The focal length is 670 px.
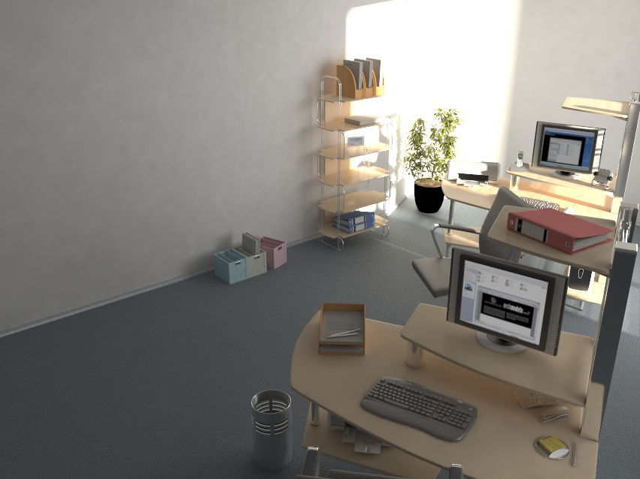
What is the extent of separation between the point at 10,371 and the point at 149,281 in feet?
4.36

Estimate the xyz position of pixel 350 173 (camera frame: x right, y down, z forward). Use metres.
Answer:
(0.29, -0.63, 6.26)

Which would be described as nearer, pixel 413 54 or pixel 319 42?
pixel 319 42

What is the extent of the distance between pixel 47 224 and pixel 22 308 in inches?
25.6

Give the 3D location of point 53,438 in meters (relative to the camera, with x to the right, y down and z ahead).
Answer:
(-1.50, 1.12, 3.79)

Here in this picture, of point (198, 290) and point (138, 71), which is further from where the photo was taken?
point (198, 290)

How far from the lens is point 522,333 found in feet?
9.47

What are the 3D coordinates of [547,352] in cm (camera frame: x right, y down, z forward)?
(98, 49, 285)

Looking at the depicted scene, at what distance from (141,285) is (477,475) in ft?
11.8

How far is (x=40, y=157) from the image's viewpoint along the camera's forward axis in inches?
181

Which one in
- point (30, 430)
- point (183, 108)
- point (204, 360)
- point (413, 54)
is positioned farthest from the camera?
point (413, 54)

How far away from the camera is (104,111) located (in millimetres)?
4783

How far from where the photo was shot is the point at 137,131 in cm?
498

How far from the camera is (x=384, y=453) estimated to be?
128 inches

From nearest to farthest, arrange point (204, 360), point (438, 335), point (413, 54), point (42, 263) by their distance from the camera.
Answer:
point (438, 335) → point (204, 360) → point (42, 263) → point (413, 54)

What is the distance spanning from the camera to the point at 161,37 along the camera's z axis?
488cm

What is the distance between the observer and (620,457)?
3597 millimetres

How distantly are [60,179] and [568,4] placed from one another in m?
4.83

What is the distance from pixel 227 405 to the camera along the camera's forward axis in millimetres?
4055

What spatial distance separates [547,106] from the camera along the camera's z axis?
6.70m

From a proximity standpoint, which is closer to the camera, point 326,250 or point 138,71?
point 138,71

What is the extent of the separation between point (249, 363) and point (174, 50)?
237 cm

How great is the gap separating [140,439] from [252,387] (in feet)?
2.50
